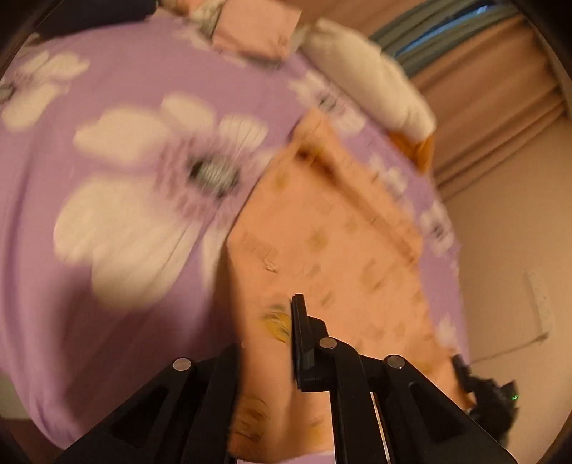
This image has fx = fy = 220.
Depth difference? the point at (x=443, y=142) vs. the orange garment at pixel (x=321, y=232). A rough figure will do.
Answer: 88 centimeters
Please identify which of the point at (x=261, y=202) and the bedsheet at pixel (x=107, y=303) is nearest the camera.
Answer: the bedsheet at pixel (x=107, y=303)
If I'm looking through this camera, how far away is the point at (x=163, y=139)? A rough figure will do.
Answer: 13 centimeters
